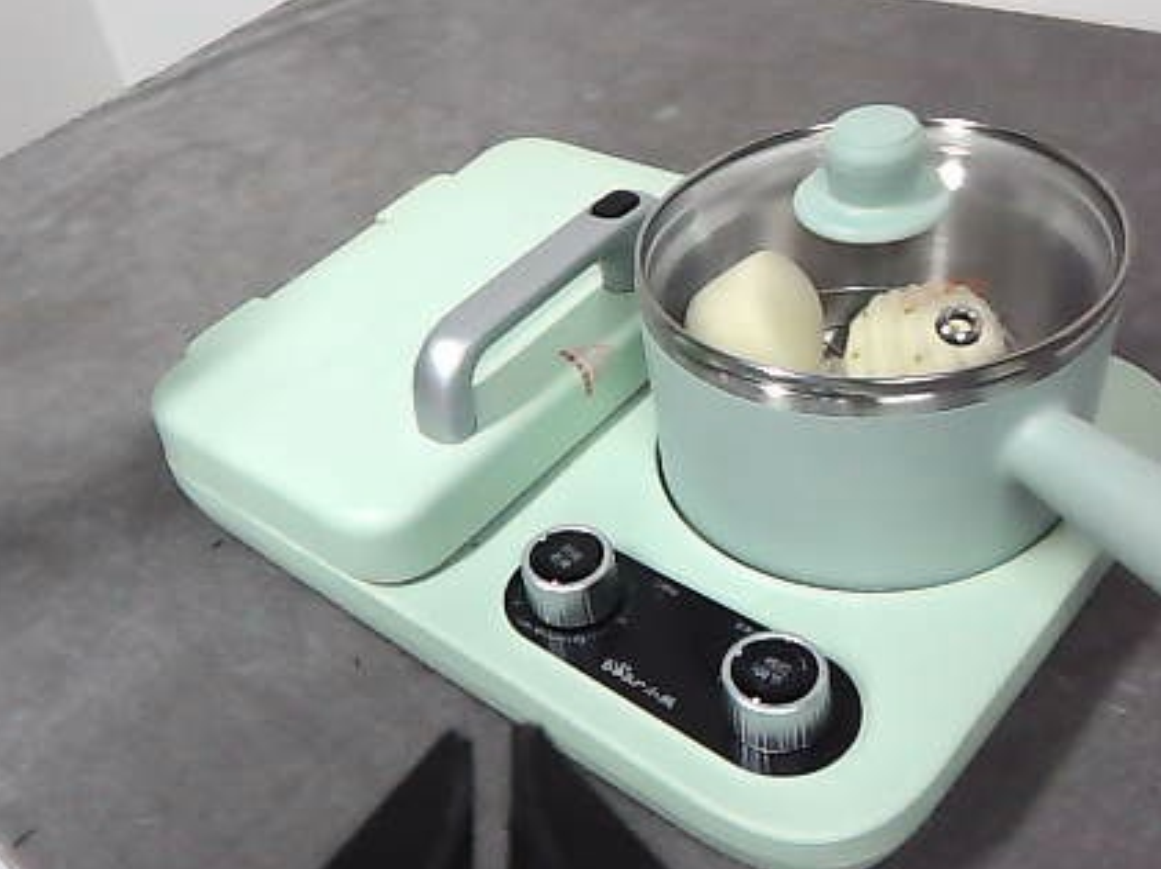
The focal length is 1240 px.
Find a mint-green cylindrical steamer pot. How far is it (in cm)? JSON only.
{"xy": [828, 478], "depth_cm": 39.3}
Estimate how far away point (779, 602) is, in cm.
42.6
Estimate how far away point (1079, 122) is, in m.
0.708
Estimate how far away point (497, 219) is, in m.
0.579
